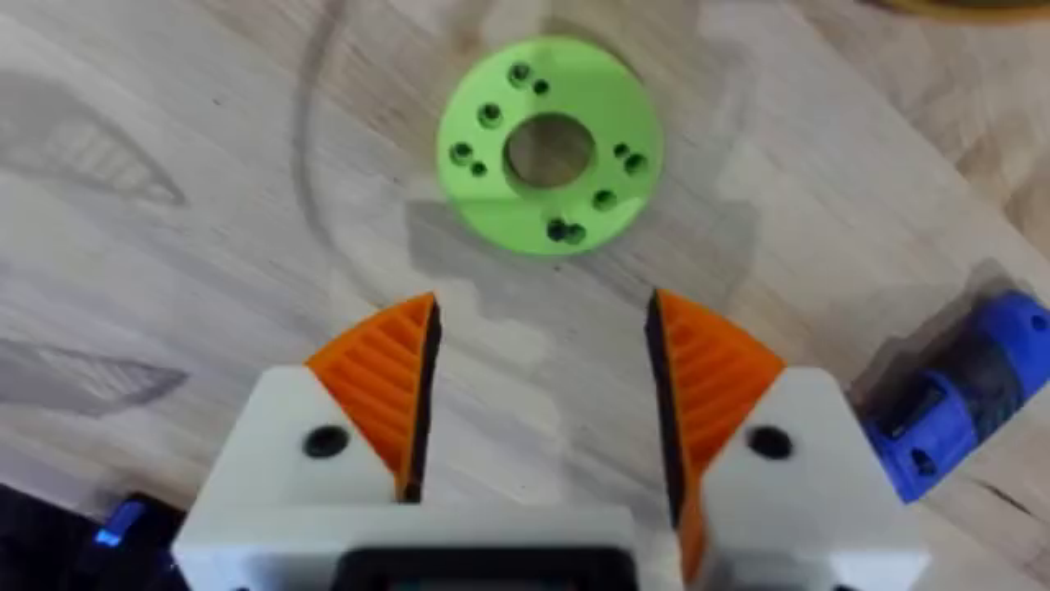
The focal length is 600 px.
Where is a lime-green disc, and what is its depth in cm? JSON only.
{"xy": [552, 76], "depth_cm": 22.1}
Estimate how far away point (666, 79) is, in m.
0.24
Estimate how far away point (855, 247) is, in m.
0.28
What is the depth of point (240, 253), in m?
0.28
